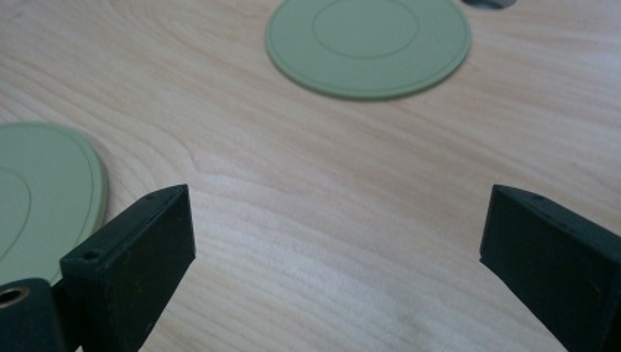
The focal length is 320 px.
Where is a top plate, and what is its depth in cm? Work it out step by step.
Pixel: (361, 49)
Edge pixels: (267, 49), (467, 49)
Apparent size = 467 − 267 = 200 px
Physical size ≈ 15.0 cm
Depth = focal length × physical size ÷ apparent size = 320 × 15.0 ÷ 200 = 24.0 cm
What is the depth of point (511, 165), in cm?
18.2
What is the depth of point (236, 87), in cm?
23.3
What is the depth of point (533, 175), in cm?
17.8
